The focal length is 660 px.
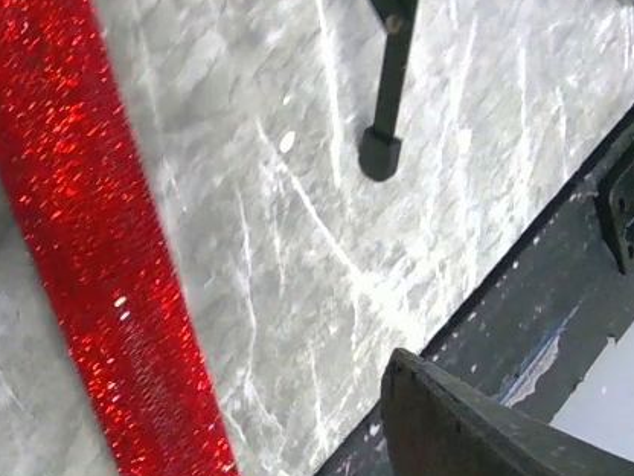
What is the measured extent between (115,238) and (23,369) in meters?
0.063

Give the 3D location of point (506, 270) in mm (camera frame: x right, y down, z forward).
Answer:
(99, 18, 370)

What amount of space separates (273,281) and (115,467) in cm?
9.4

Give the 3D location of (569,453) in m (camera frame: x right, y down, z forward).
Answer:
(0.033, 0.029, 0.091)

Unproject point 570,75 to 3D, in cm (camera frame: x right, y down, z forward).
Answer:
(13.2, -8.5, 37.9)

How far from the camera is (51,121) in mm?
157

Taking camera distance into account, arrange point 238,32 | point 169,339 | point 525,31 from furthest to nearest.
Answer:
1. point 525,31
2. point 238,32
3. point 169,339

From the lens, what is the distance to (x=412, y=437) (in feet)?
0.418

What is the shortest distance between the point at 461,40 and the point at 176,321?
0.195 metres

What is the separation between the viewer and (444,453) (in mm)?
110

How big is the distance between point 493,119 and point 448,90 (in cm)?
3.7

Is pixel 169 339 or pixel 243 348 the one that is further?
pixel 243 348

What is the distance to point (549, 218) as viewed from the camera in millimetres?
391

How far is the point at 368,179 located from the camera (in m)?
0.290

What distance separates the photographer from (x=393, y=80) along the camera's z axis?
253 millimetres

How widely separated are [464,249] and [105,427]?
205mm

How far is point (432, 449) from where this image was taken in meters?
0.116

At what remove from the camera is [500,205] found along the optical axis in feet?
1.168

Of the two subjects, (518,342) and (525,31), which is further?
(518,342)

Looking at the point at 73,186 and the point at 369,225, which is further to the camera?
the point at 369,225

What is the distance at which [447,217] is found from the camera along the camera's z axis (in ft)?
1.081

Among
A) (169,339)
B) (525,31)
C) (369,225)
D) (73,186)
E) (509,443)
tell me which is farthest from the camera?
(525,31)

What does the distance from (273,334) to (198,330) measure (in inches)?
1.45
